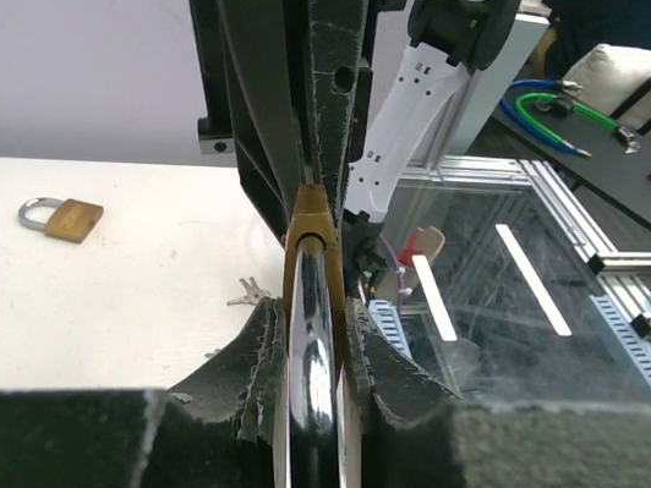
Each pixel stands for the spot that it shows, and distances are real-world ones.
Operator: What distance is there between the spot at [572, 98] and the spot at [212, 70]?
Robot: The straight-line distance between the spot at [572, 98] and the spot at [212, 70] is 135.6 cm.
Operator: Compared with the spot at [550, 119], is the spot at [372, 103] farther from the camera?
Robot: no
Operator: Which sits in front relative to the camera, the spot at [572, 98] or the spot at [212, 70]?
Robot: When the spot at [572, 98] and the spot at [212, 70] are compared by distance to the camera, the closer is the spot at [212, 70].
